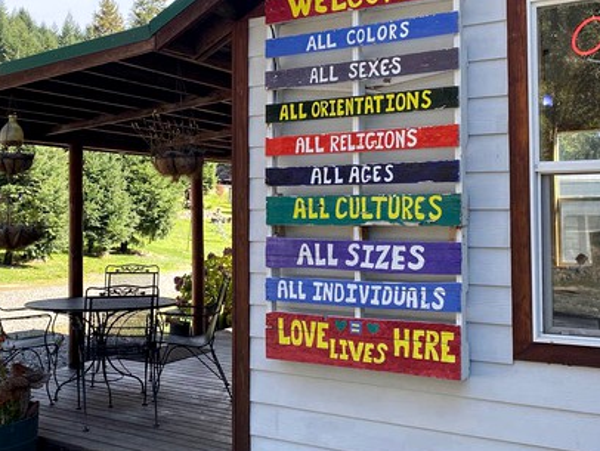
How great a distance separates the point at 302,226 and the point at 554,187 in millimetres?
1166

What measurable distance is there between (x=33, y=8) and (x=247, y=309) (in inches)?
3100

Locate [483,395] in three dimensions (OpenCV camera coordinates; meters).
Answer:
(0.77, 0.72, 3.09)

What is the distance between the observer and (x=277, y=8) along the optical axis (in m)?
3.46

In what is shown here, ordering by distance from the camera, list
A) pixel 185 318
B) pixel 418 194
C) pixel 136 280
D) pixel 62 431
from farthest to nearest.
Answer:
pixel 136 280 > pixel 185 318 > pixel 62 431 > pixel 418 194

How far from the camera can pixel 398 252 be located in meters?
3.14

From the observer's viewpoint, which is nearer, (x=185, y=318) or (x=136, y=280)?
(x=185, y=318)

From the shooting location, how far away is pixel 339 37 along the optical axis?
3.30 m

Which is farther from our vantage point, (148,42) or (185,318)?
(185,318)

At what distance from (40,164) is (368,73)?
1307 centimetres

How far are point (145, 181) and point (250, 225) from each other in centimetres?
1556

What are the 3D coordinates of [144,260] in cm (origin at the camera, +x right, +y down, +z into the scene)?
(-411, 93, 1809)

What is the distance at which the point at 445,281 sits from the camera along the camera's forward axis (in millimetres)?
3139

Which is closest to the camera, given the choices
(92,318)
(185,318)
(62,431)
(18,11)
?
(62,431)

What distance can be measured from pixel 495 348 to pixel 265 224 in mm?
1222

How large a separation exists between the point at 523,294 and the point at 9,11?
76.4 metres

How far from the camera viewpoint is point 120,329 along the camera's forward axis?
5408 mm

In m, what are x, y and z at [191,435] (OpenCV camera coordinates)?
(-0.68, 1.30, 4.36)

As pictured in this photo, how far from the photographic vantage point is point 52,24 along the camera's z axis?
71.7 metres

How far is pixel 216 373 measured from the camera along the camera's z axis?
6158mm

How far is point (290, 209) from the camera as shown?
3.40 m

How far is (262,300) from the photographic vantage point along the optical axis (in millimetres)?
3538

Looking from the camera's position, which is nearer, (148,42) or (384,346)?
(384,346)
